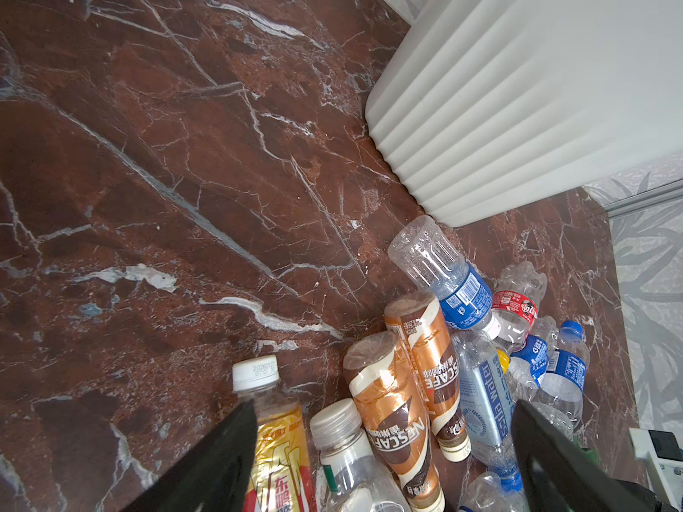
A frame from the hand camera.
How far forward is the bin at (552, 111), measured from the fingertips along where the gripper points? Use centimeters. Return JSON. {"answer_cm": 17.8}
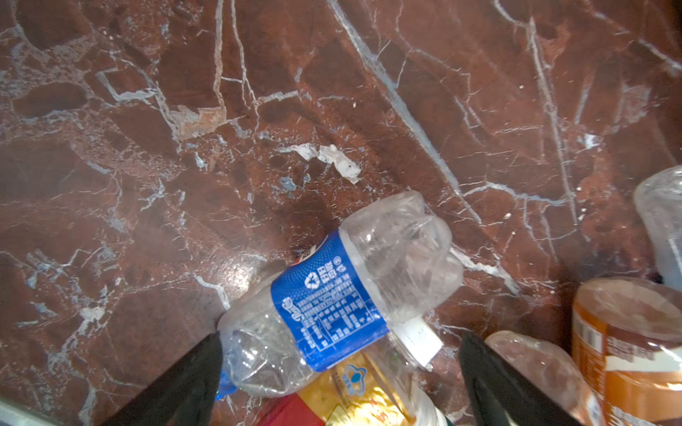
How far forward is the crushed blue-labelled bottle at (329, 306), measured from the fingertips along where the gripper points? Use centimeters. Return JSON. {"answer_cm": 2.0}
